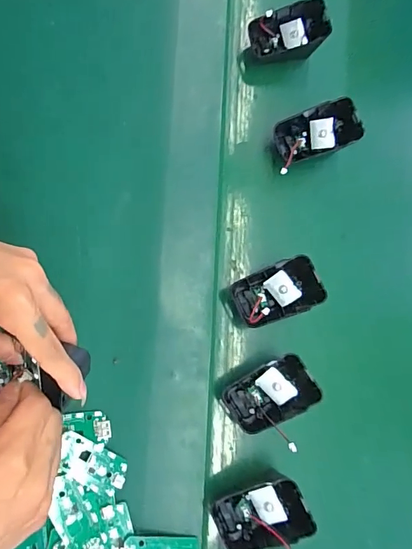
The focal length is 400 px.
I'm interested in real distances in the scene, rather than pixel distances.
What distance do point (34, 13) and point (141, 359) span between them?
1.272 ft

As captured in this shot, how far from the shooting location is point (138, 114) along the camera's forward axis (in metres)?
0.398

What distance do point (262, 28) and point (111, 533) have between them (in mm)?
476

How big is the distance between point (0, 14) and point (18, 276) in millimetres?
351

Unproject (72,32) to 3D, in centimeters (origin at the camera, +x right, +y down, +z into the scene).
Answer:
(-14.9, -26.3, 40.5)

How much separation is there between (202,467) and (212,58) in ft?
1.263

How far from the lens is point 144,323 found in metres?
0.349

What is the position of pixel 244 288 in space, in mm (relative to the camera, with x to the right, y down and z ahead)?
(26, 12, 376)

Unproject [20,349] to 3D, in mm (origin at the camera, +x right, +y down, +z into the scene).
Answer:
(-131, 53, 256)

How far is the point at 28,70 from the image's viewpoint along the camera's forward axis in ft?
1.282

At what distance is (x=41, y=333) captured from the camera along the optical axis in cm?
22.8

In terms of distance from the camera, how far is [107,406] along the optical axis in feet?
1.094

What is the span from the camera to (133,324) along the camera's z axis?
1.142 feet

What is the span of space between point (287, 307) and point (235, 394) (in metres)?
0.087

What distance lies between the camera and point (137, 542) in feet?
1.038

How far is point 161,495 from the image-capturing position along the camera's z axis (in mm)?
333

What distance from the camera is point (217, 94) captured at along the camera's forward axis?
1.360 ft
